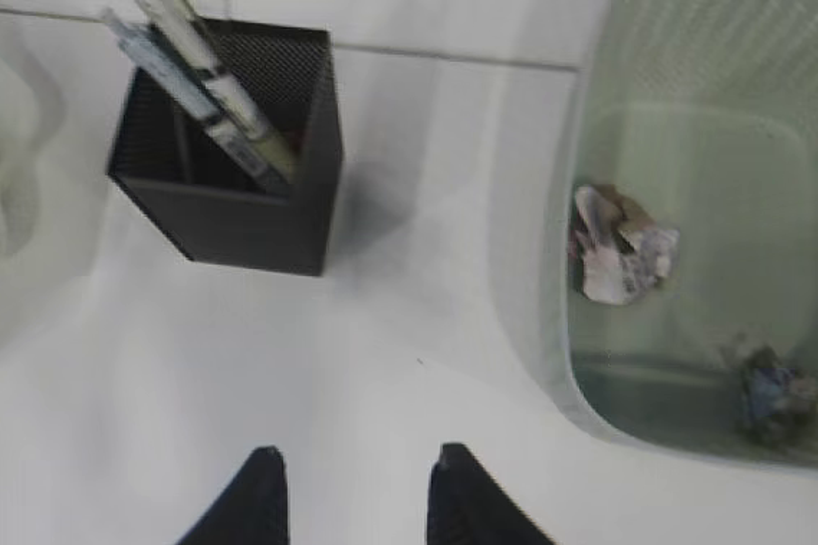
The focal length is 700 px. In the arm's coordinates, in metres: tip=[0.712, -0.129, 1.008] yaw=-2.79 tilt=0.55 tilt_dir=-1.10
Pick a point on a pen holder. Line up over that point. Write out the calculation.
Pen holder: pixel (203, 202)
Going straight down, the gripper lands at: (377, 421)
Offset right in the image ~ -0.065 m
Offset up in the image ~ 0.087 m
Image right, in the arm's axes = (cos(yaw), sin(yaw)) = (cos(-2.79), sin(-2.79)) = (-0.939, -0.344)
Image up, in the arm's axes = (-sin(yaw), cos(yaw)) = (0.344, -0.939)
Move = offset right * image right + offset up * image up = -0.065 * (-0.939, -0.344) + 0.087 * (0.344, -0.939) = (0.091, -0.059) m
Target = tip + move = (0.712, -0.129) + (0.091, -0.059) = (0.803, -0.188) m
Distance to move = sqrt(0.091**2 + (-0.059)**2) = 0.108 m
Lined up before moving (within 0.02 m)? 0.108 >= 0.02, so no
